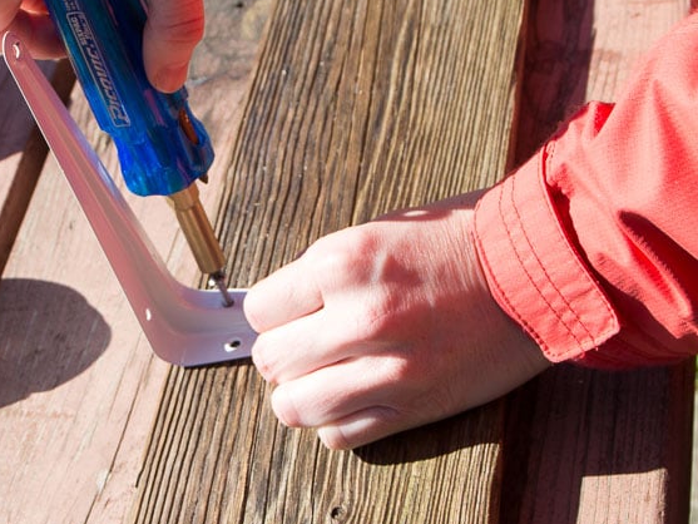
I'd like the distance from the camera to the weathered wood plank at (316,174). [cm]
88.1 centimetres.

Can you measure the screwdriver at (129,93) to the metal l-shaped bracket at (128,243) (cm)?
8.1 centimetres.

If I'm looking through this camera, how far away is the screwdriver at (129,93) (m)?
0.783 metres.

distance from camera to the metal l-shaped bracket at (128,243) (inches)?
32.7 inches.

